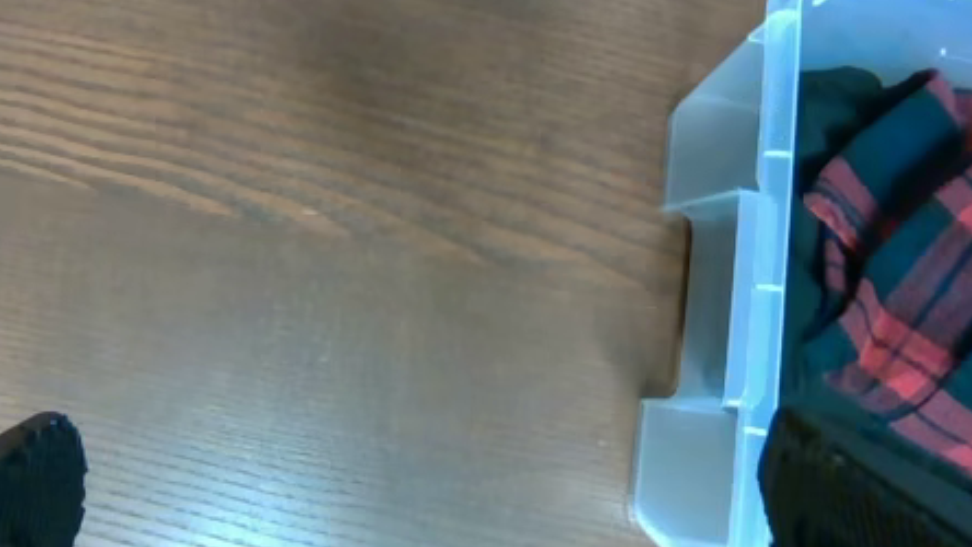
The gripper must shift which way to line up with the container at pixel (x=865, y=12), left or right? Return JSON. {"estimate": "right"}
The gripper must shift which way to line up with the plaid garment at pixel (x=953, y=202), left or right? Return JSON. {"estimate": "right"}
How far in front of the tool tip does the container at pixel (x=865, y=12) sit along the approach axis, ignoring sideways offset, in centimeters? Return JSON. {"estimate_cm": 23.3}
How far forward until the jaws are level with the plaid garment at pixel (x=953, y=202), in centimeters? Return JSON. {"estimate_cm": 19.4}
